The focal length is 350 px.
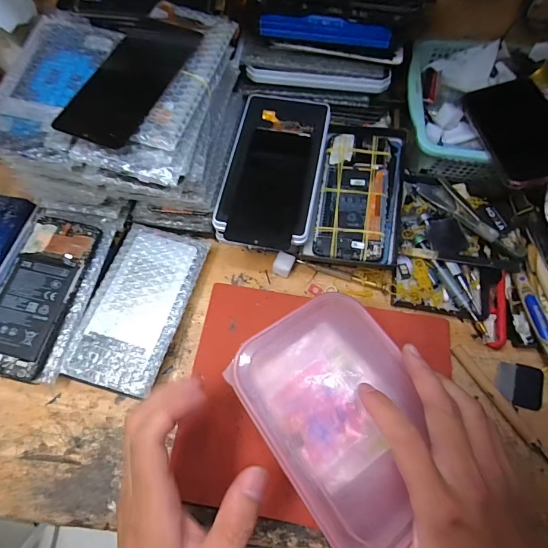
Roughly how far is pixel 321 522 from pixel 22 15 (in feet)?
1.974

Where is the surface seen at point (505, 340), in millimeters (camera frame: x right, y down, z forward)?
(228, 66, 340)

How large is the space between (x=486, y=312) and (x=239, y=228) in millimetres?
263

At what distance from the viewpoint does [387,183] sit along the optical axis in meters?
0.367

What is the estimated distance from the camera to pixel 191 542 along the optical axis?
0.207 metres

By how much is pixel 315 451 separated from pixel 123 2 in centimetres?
48.2

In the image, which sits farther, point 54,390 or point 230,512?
point 54,390

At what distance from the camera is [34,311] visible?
331 mm

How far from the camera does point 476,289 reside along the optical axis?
0.367 meters

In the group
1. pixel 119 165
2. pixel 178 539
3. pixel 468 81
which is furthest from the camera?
pixel 468 81

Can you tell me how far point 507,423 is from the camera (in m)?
0.316

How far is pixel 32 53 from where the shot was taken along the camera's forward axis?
0.314 metres

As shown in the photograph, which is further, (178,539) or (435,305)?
(435,305)

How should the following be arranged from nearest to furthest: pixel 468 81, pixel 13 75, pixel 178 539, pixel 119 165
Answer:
pixel 178 539, pixel 119 165, pixel 13 75, pixel 468 81

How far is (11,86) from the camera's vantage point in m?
0.303

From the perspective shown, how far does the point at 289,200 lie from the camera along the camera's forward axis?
365 millimetres

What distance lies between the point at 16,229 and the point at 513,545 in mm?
506

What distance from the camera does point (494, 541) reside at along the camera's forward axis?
20.1cm

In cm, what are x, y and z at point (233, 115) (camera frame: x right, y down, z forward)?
(-4.7, -18.5, 40.4)

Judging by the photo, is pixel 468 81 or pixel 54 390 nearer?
pixel 54 390

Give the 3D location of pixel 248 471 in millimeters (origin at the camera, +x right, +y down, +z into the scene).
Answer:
(-16, 124, 216)

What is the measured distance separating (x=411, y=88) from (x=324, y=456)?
0.396 metres

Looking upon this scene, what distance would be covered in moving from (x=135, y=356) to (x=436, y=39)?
0.498m
